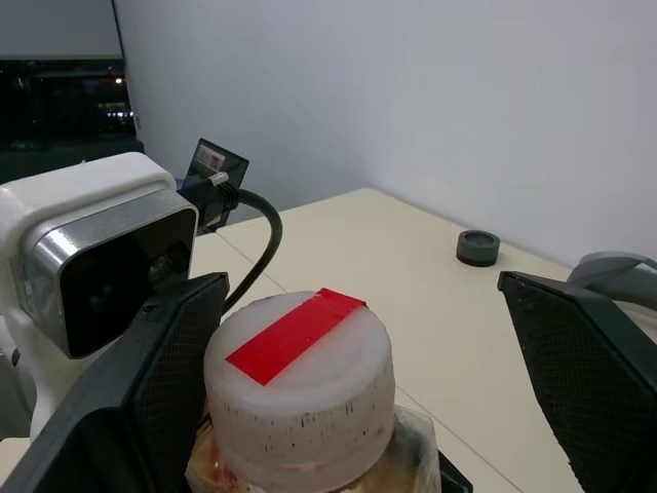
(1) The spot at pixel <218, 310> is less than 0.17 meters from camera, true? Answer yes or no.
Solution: Yes.
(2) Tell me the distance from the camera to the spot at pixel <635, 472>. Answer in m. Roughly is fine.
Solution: Approximately 0.06 meters.
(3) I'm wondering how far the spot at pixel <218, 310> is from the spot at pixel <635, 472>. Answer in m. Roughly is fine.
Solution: Approximately 0.08 meters.
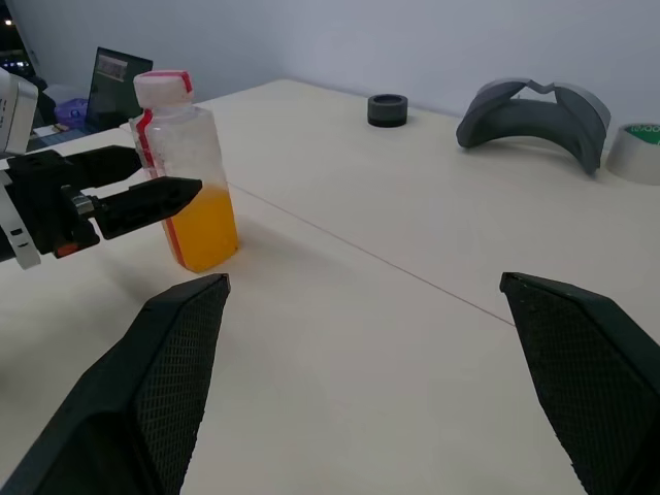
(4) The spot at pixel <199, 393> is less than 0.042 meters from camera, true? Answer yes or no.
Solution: No.
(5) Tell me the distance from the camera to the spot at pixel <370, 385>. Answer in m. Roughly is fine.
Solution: Approximately 0.26 meters.
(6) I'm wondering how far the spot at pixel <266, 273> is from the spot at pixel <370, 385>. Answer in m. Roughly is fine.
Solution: Approximately 0.14 meters.
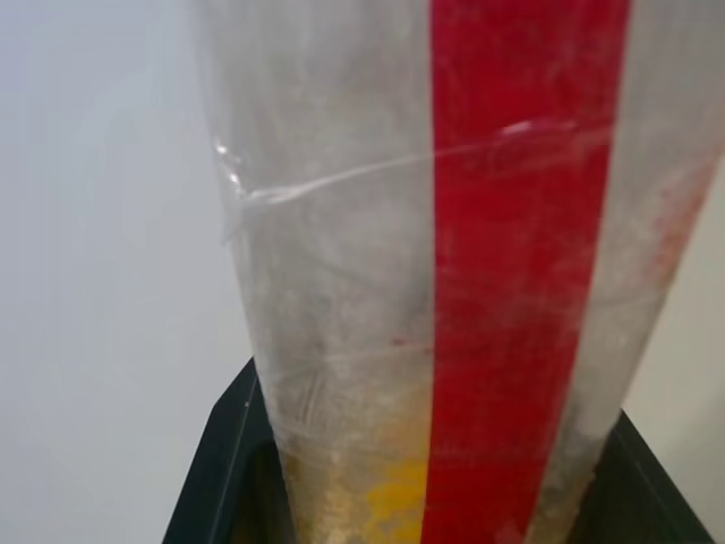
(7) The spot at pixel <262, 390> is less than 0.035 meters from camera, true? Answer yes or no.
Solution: No.
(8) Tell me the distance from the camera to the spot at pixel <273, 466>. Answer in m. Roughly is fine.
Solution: Approximately 0.06 meters.
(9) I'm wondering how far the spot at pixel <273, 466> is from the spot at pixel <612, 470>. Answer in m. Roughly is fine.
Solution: Approximately 0.05 meters.
